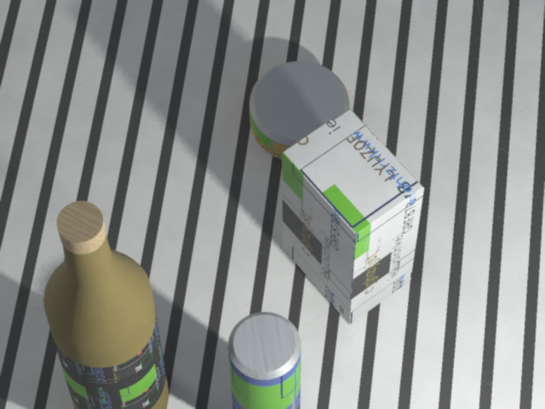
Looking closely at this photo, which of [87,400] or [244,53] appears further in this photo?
[244,53]

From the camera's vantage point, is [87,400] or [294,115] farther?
[294,115]

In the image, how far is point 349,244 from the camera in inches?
49.67

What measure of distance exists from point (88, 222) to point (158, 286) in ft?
1.04

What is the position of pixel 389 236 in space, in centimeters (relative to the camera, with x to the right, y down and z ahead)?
(8.9, 2.4, 128.4)

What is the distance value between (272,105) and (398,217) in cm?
21.5

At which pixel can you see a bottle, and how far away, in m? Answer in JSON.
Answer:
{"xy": [103, 319], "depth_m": 1.154}

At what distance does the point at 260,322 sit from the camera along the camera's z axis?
123.3cm

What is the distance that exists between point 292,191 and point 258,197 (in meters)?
0.14

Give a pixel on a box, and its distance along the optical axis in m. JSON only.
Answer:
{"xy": [349, 214], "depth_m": 1.244}

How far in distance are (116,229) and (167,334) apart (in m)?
0.11

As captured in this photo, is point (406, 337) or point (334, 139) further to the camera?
point (406, 337)

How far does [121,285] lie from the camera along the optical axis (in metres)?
1.15

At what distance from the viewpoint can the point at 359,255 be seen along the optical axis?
1.27m

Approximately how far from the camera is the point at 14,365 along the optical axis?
4.474ft

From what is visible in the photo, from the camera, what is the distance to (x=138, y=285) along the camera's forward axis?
3.838ft

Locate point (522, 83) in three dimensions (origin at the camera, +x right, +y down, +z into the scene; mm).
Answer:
(219, -105, 1485)

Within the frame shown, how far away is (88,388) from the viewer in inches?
48.92

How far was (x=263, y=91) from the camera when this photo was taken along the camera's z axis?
144.2 centimetres
